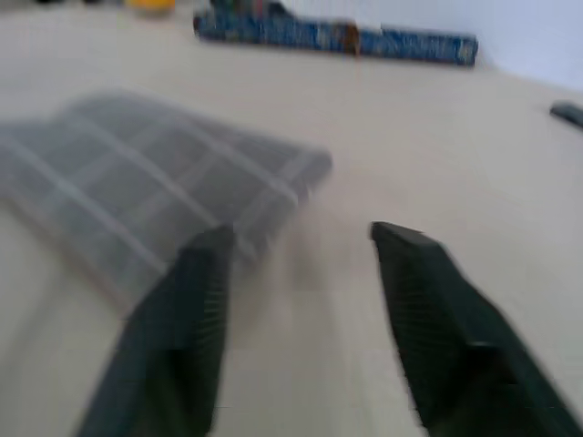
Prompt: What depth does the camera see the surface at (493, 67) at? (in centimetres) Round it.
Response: 51

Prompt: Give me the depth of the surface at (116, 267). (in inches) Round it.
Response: 6

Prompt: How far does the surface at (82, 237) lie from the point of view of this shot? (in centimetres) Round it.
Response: 16

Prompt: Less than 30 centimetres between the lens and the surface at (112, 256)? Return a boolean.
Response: True

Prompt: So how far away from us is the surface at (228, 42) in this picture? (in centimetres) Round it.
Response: 51

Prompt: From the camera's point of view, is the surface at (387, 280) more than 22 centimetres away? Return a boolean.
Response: False

